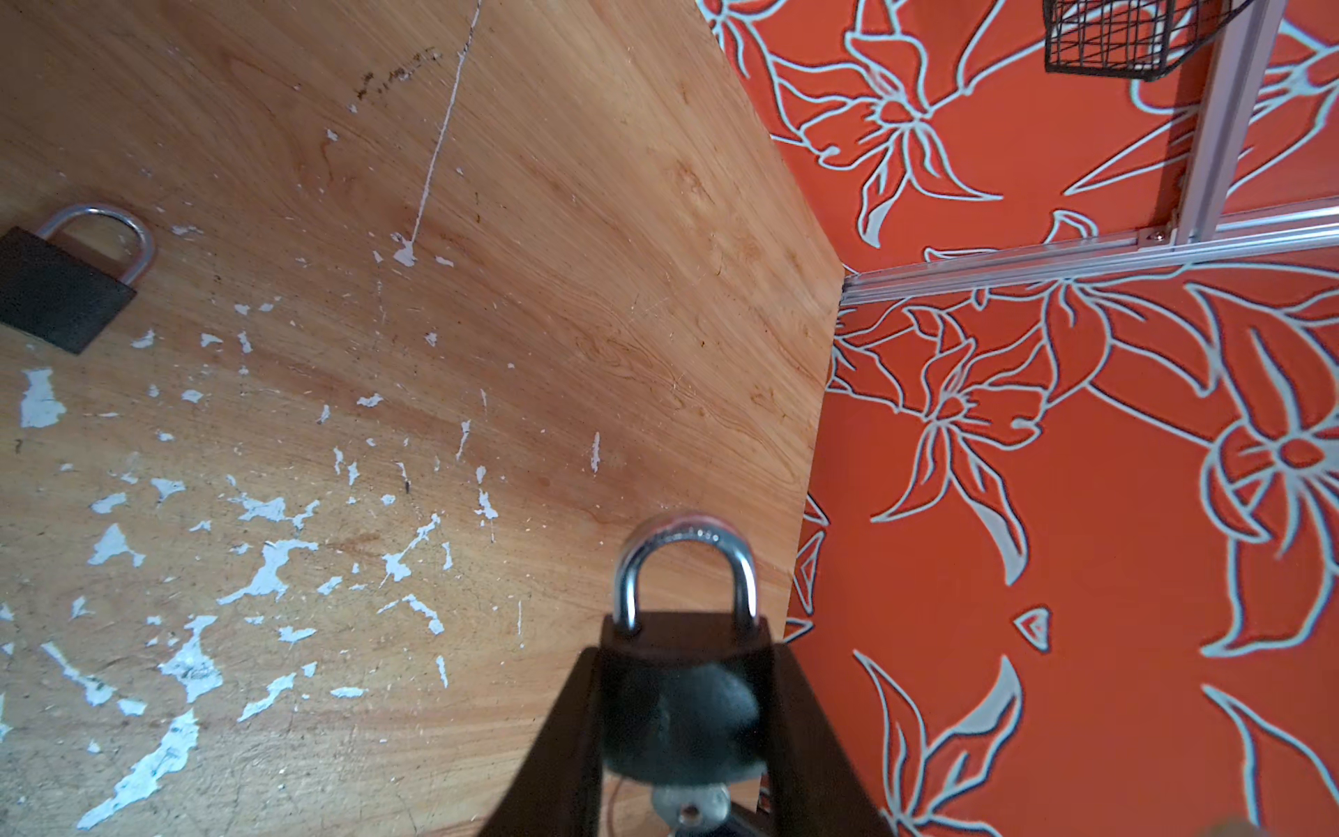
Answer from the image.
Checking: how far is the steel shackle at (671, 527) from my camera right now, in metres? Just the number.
0.083
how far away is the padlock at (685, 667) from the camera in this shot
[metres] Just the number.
0.078
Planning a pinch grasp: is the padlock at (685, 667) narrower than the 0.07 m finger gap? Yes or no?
yes
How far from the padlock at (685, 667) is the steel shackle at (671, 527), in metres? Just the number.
0.021
